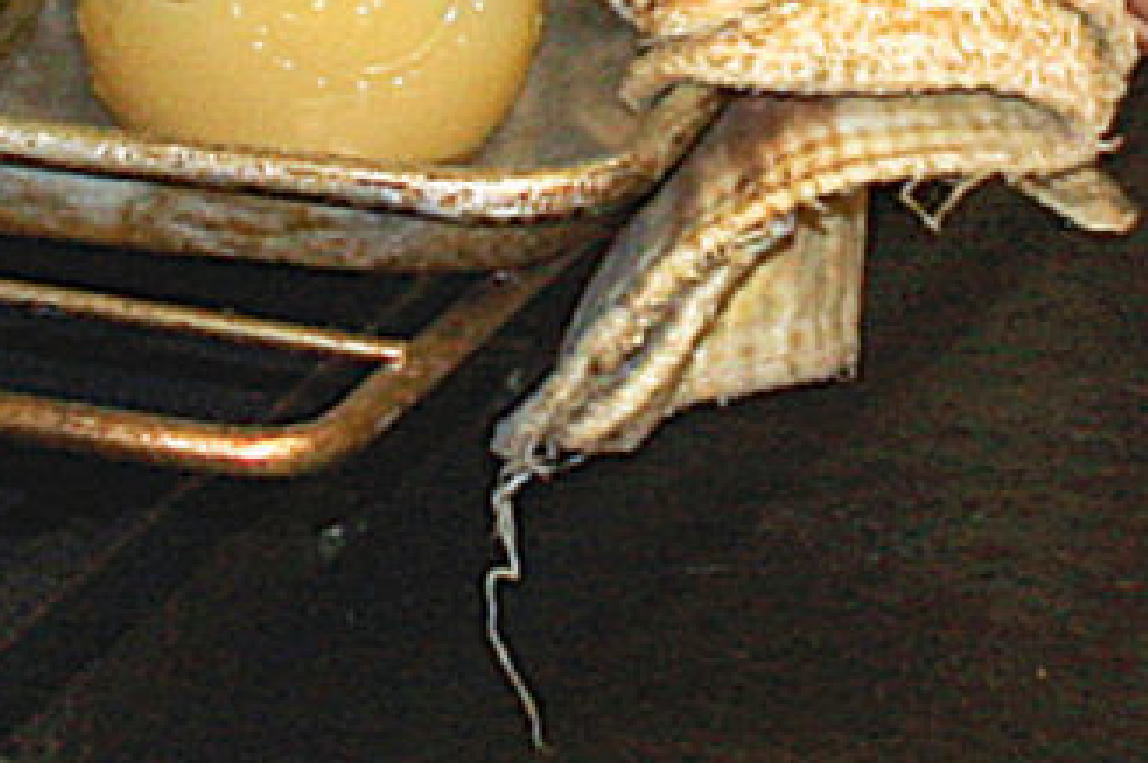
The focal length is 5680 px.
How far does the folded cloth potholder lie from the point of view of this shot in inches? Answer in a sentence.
The folded cloth potholder sits 44.1 inches from the camera.
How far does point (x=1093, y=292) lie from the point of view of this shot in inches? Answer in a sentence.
Point (x=1093, y=292) sits 54.7 inches from the camera.
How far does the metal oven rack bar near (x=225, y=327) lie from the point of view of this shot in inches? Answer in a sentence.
The metal oven rack bar near (x=225, y=327) sits 43.5 inches from the camera.
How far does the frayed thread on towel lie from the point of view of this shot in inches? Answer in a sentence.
The frayed thread on towel sits 48.6 inches from the camera.
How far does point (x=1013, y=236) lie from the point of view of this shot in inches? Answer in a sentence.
Point (x=1013, y=236) sits 57.0 inches from the camera.
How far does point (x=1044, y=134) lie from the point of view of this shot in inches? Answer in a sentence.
Point (x=1044, y=134) sits 44.0 inches from the camera.
